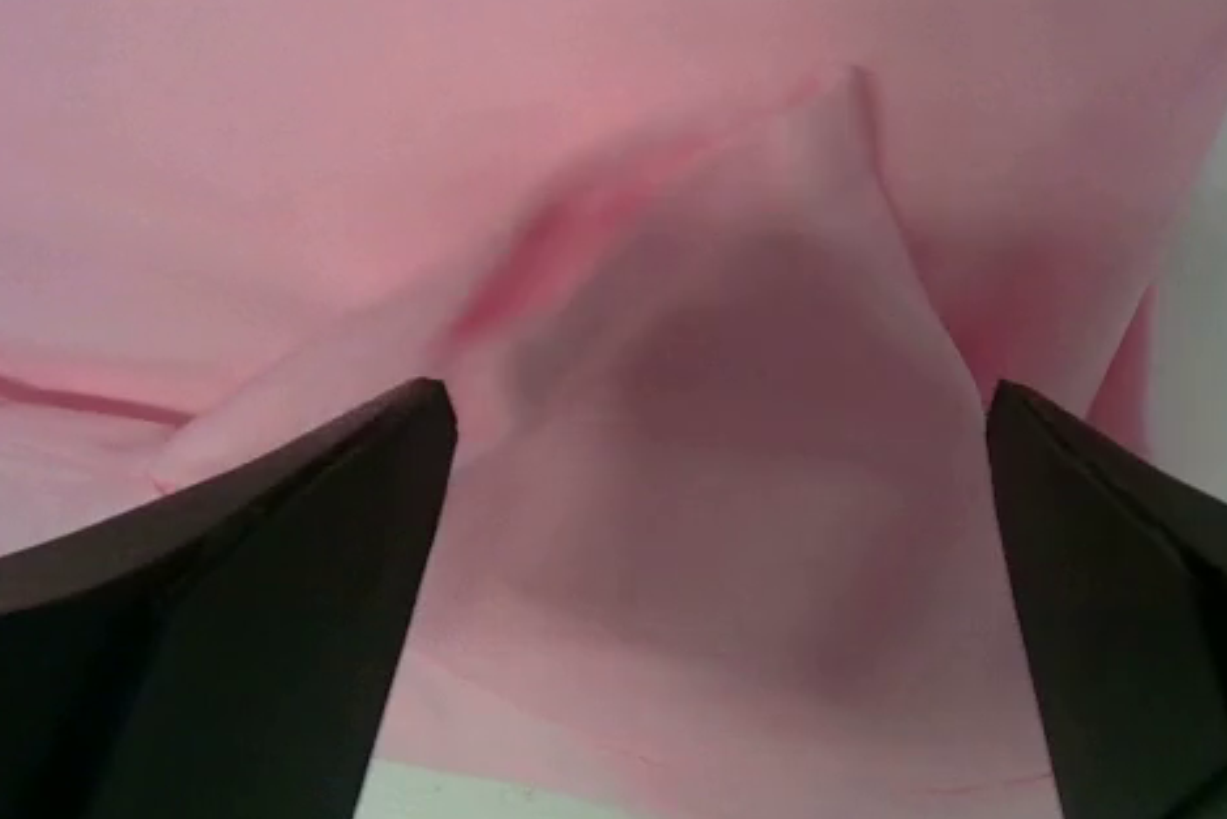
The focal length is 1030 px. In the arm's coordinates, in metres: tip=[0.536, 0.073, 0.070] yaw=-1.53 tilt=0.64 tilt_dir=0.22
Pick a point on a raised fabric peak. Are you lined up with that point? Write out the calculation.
Raised fabric peak: pixel (801, 210)
Spot straight below the gripper: (759, 324)
Error right in the image ≈ 0.008 m
Error up in the image ≈ 0.021 m
Image right, in the arm's axes = (cos(yaw), sin(yaw)) = (cos(-1.53), sin(-1.53)) = (0.041, -0.999)
Image up, in the arm's axes = (-sin(yaw), cos(yaw)) = (0.999, 0.041)
Move = error right × image right + error up × image up = 0.008 × (0.041, -0.999) + 0.021 × (0.999, 0.041) = (0.021, -0.007) m
Goal = tip + move = (0.536, 0.073) + (0.021, -0.007) = (0.557, 0.066) m
Distance to move = √(0.021² + (-0.007)²) = 0.022 m
Lined up (within 0.02 m)? 0.022 ≥ 0.02, so no
